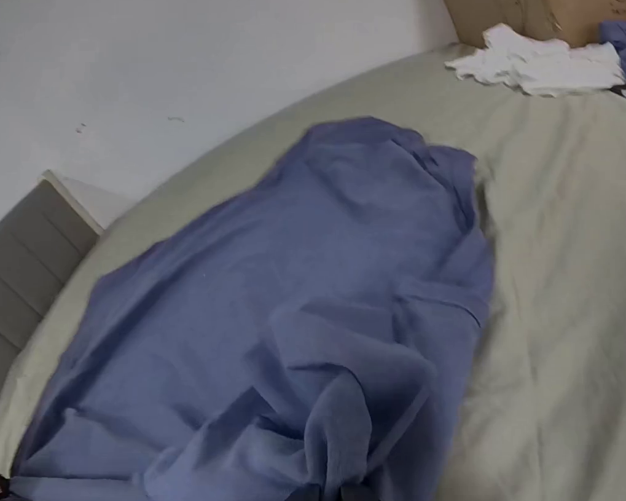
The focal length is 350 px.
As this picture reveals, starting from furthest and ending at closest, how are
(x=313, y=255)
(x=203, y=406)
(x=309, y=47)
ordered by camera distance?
(x=309, y=47) → (x=313, y=255) → (x=203, y=406)

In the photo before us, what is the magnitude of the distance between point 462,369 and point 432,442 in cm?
4.2

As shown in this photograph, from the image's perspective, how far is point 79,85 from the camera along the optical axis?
1030 millimetres

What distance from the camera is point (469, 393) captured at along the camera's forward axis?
5.92 inches

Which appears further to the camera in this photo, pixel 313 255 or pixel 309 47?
pixel 309 47

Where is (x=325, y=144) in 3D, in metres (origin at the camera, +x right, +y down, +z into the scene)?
(0.015, -0.134, 0.430)

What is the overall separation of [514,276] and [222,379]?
0.217m

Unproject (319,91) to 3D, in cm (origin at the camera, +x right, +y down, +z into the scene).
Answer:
(1.3, -51.6, 107.2)

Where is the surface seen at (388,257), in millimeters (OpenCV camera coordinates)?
(54, 4, 251)

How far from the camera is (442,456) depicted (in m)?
0.126

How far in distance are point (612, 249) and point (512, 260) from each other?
6.9cm

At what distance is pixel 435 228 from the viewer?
25.0 centimetres

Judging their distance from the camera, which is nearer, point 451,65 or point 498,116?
point 498,116

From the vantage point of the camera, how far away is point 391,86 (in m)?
0.704

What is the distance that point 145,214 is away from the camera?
0.923 meters

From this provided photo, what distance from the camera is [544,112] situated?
340 mm

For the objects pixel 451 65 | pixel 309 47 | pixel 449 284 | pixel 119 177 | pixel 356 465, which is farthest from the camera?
pixel 119 177

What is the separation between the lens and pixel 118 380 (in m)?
0.320

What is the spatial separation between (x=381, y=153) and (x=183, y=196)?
0.580m

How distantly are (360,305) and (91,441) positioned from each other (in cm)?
28.7

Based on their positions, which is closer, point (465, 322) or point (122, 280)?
point (465, 322)

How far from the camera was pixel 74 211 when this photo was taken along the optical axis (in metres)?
1.256

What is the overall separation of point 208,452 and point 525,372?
0.583 ft
